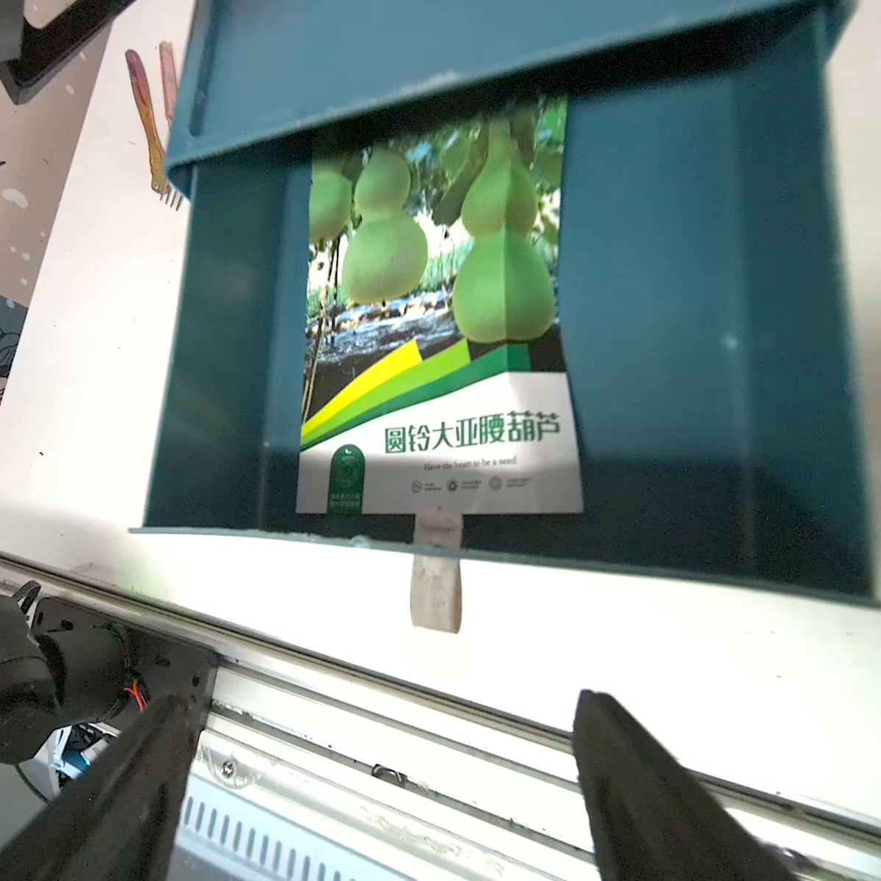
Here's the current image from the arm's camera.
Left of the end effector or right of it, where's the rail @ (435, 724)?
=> right
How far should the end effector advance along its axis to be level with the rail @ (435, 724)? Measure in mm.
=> 141
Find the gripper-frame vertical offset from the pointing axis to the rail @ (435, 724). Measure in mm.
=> down by 202
